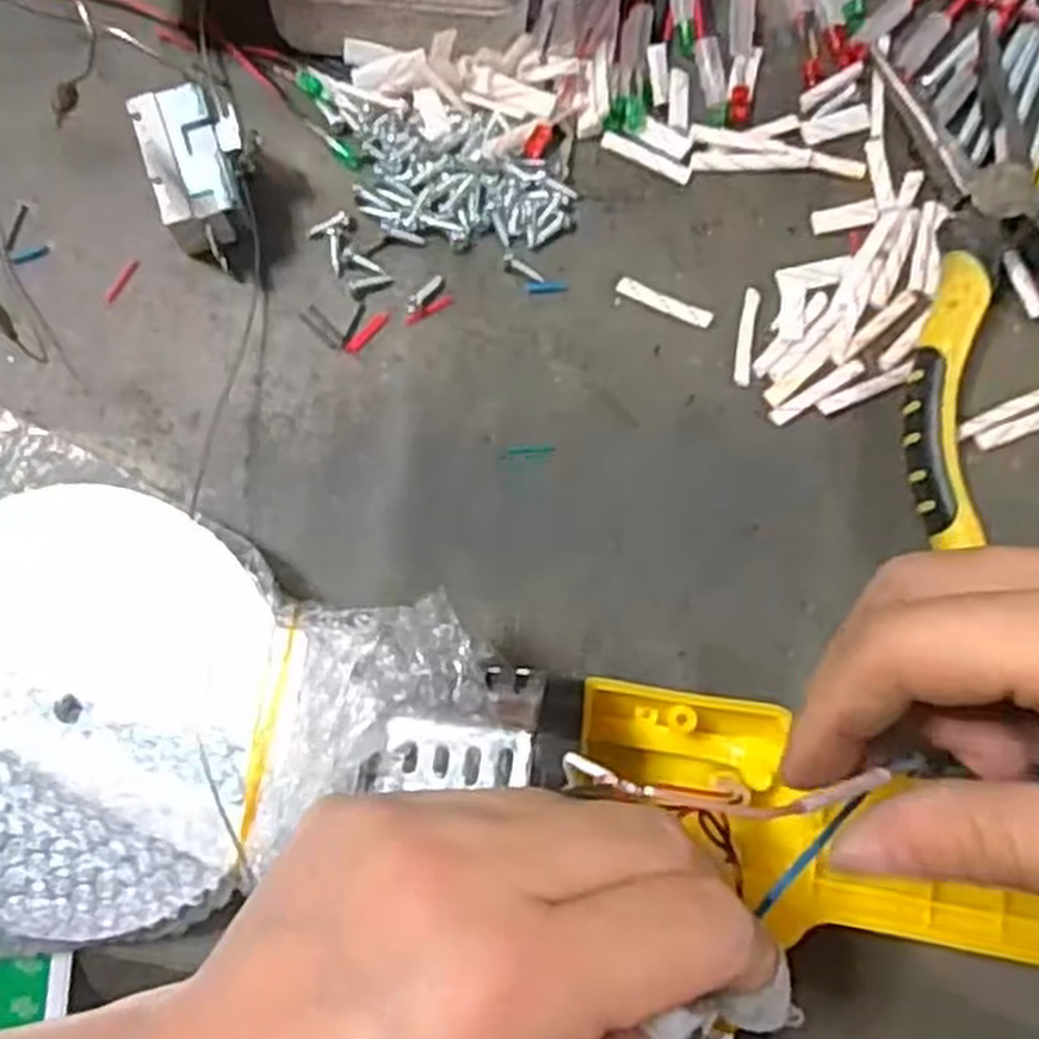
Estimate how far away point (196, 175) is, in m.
0.258
